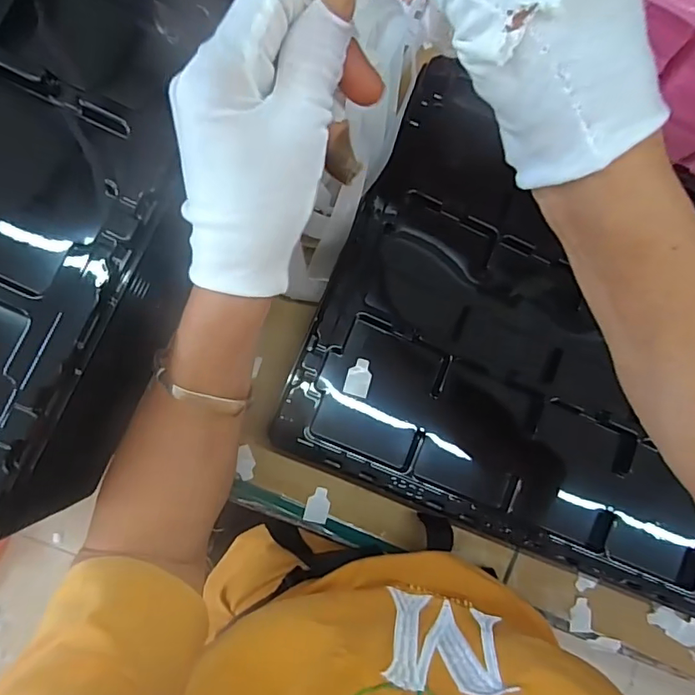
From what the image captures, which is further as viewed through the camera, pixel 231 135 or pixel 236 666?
pixel 236 666

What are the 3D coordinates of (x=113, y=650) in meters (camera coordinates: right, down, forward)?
(-0.107, 0.139, 0.224)

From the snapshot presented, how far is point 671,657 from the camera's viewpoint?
1.307ft

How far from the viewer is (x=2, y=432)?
9.03 inches

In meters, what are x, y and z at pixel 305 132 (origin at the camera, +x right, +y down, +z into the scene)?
(-0.017, -0.085, 0.210)

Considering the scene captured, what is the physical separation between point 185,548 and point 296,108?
0.830 ft

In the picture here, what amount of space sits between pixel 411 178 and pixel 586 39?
0.771 ft

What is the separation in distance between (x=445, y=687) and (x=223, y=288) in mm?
223

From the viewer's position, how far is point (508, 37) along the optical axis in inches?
6.60

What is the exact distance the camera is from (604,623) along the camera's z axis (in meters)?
0.44

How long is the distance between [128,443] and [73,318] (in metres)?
0.09

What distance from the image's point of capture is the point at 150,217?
26.0 cm

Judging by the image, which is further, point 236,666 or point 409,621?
point 409,621

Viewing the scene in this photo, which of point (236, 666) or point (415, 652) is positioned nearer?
point (236, 666)

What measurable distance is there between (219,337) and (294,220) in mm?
70

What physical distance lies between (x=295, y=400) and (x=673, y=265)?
0.25 m

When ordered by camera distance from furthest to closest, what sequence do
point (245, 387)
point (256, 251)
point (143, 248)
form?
point (245, 387) > point (143, 248) > point (256, 251)

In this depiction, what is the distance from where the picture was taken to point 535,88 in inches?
6.80

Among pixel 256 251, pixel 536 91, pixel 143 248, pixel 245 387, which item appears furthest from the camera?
pixel 245 387

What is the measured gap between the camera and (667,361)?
0.22 m

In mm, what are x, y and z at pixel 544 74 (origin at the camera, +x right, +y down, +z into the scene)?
(62, -86, 170)

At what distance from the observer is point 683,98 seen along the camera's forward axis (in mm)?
402

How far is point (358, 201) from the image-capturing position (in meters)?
0.39
